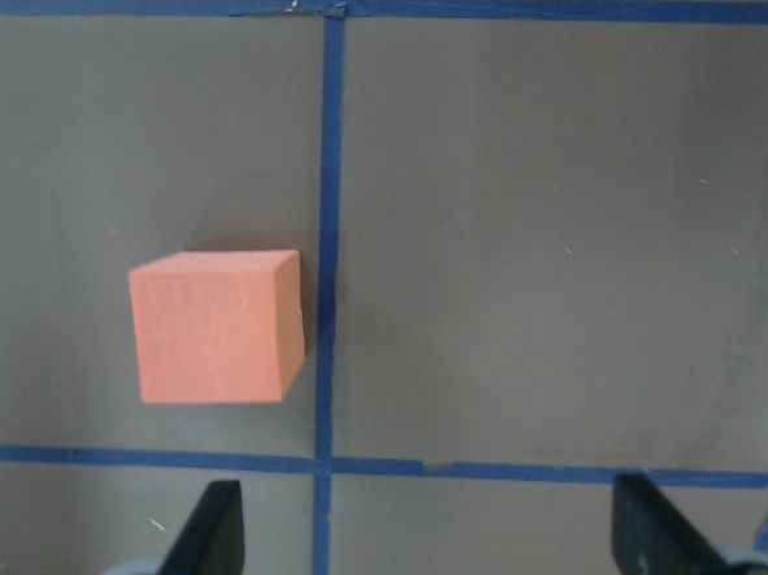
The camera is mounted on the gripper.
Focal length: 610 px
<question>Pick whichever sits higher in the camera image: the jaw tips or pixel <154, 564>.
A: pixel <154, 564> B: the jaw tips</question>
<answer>B</answer>
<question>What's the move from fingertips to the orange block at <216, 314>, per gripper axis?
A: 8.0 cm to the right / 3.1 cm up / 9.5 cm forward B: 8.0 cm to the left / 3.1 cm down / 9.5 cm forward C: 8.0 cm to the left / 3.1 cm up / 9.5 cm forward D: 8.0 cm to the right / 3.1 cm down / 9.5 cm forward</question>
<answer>C</answer>
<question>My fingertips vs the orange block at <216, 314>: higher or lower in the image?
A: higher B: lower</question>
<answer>B</answer>
